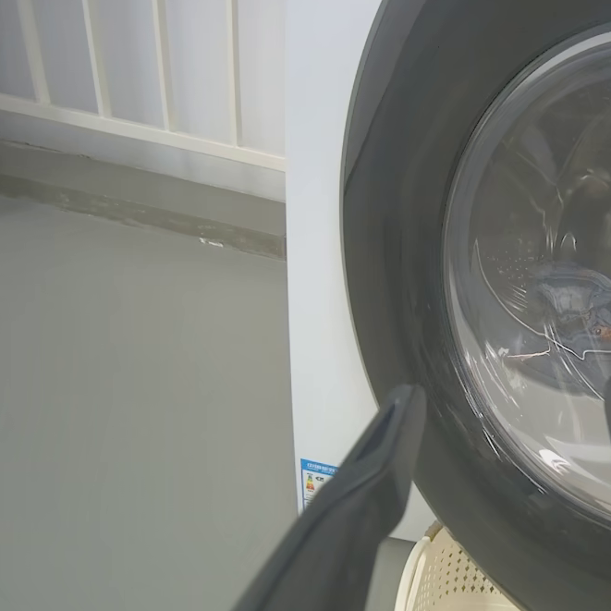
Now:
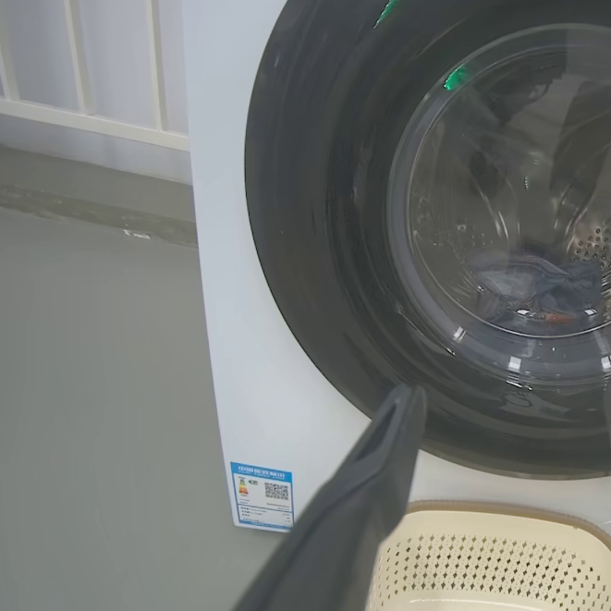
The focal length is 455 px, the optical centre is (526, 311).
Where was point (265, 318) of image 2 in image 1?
[340, 325]
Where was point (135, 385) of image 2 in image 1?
[208, 383]
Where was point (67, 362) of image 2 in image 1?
[148, 359]
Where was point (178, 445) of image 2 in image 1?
[247, 440]
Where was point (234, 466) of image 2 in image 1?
[304, 463]
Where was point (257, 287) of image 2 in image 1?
[334, 295]
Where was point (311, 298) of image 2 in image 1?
[385, 307]
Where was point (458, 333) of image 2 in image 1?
[517, 344]
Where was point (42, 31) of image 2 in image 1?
[132, 55]
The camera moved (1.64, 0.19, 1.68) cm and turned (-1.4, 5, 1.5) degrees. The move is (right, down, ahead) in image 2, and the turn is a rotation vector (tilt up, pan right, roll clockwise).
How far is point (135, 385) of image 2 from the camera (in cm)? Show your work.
Match in image 1: (208, 383)
Lens distortion: too large to triangulate
Estimated depth ≈ 70.2 cm
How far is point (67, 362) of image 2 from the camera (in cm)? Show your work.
Match in image 1: (148, 359)
Lens distortion: too large to triangulate
Estimated depth ≈ 70.5 cm
